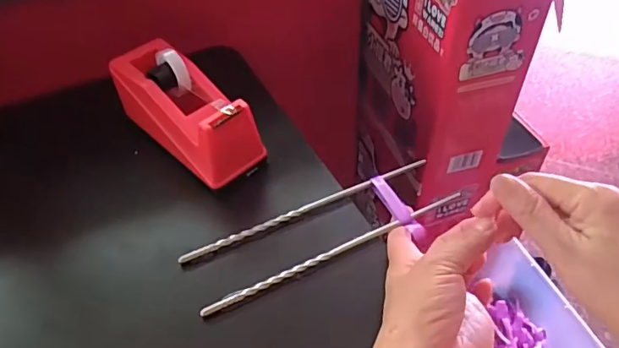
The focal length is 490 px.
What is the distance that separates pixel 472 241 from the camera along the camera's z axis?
311 mm

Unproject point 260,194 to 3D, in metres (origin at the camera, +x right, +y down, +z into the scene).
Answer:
(-0.046, 0.019, 0.461)

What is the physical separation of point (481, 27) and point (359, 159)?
0.412m

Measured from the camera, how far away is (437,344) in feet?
0.876

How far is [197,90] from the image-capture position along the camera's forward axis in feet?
1.438

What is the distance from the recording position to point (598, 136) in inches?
65.17

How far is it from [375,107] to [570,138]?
1.202 meters

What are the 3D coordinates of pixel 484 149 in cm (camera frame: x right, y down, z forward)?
(21.9, -3.0, 61.9)

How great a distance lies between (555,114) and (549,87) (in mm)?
169

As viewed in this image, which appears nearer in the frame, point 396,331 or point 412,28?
point 396,331

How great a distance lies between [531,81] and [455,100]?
1.519m

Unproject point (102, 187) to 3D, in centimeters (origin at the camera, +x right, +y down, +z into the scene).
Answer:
(-24.5, 1.6, 58.5)

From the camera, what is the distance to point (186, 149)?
42.2cm

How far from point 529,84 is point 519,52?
4.867 feet

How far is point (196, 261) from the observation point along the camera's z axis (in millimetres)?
379

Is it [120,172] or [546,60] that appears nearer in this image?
[120,172]

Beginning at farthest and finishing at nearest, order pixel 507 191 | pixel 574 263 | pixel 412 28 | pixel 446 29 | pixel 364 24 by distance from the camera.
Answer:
pixel 364 24 → pixel 412 28 → pixel 446 29 → pixel 507 191 → pixel 574 263

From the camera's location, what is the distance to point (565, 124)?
169.5cm

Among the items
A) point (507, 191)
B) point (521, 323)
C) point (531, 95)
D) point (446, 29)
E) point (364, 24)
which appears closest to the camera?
point (507, 191)

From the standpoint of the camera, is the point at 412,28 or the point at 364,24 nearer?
the point at 412,28

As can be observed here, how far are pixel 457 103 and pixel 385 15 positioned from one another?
0.167 metres

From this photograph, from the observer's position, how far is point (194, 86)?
17.26 inches

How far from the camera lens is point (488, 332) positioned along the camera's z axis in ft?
1.009
